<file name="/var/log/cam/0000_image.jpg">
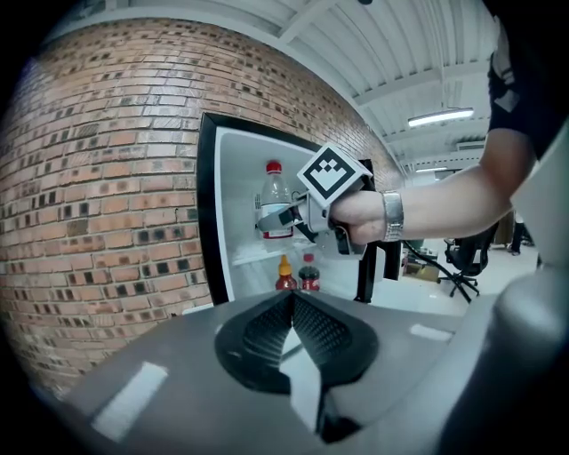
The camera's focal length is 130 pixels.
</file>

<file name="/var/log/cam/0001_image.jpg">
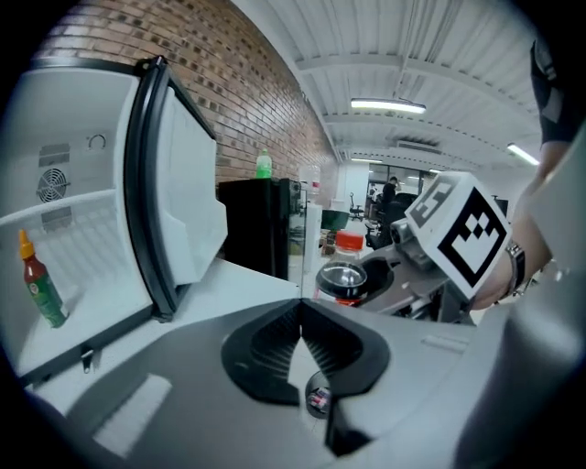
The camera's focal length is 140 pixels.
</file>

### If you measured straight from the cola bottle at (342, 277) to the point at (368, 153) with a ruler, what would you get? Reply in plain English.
Roughly 624 centimetres.

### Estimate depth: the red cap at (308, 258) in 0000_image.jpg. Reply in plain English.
36 centimetres, roughly.

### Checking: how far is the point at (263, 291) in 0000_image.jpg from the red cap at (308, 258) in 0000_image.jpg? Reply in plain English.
Approximately 20 centimetres.

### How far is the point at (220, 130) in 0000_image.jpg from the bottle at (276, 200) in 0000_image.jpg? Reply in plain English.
Best guess: 15 centimetres.

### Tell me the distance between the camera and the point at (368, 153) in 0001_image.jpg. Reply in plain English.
Looks like 471 centimetres.

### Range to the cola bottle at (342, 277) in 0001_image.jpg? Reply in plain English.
13 centimetres, roughly.

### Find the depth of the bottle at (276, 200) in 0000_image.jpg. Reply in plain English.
That's 25 centimetres.

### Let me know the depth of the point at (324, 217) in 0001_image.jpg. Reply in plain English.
I'd say 277 centimetres.

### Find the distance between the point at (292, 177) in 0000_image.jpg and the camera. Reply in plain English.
Its depth is about 38 centimetres.

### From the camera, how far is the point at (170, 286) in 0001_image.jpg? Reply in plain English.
About 19 centimetres from the camera.

